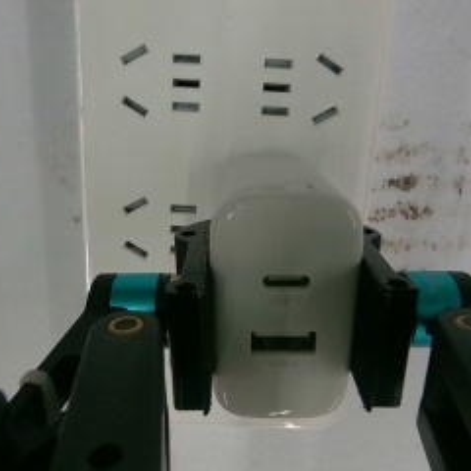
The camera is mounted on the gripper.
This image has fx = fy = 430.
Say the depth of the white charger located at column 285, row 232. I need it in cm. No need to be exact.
9 cm
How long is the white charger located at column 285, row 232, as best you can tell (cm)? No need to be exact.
7 cm
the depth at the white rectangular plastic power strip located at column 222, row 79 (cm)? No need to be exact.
12 cm
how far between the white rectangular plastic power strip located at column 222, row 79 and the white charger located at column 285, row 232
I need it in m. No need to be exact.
0.05 m
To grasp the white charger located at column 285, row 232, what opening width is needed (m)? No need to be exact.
0.03 m
